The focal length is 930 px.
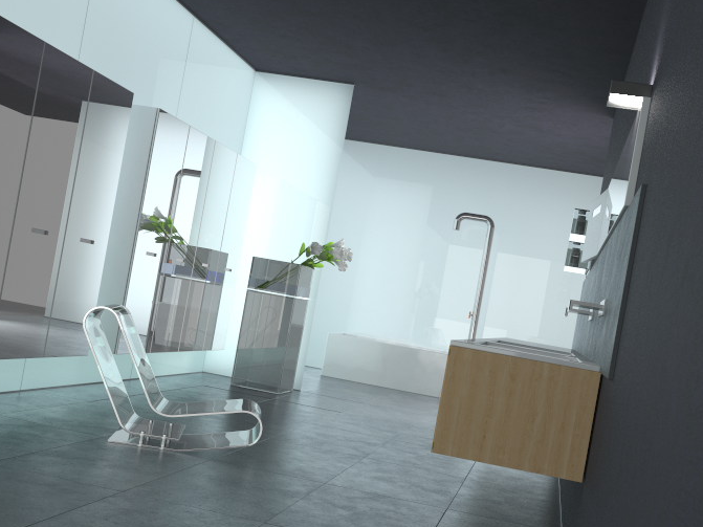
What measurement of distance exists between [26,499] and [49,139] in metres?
3.16

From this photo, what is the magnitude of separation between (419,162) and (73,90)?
8651 millimetres

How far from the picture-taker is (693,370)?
1.71 metres

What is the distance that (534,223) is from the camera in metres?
14.6

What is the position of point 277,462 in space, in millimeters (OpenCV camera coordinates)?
(-512, 1372, 6381)

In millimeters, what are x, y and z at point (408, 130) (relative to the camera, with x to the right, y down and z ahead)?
(835, -1944, 13689)

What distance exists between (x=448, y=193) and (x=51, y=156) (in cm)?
888

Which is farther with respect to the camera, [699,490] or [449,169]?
[449,169]

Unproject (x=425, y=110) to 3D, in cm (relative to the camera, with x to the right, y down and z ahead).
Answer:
(97, -198, 1214)

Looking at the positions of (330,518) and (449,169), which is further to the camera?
(449,169)

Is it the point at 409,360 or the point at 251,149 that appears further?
the point at 409,360

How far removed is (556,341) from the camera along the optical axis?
14.4m

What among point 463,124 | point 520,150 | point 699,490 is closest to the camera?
point 699,490

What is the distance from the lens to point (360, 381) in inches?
543

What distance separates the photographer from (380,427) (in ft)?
29.8

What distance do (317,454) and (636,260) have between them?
397 centimetres

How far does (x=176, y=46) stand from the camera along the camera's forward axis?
9450mm

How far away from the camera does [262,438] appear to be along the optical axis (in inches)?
287

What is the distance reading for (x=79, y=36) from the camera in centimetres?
771

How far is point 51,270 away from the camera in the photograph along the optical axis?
708 centimetres

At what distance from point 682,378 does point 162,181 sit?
7.34 metres

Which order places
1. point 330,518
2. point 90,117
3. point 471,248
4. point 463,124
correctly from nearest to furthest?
point 330,518 < point 90,117 < point 463,124 < point 471,248

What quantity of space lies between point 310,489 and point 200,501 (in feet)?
3.05
